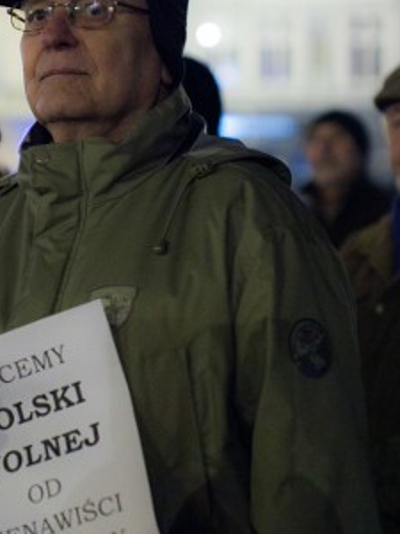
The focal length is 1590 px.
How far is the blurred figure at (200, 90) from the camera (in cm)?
453.5
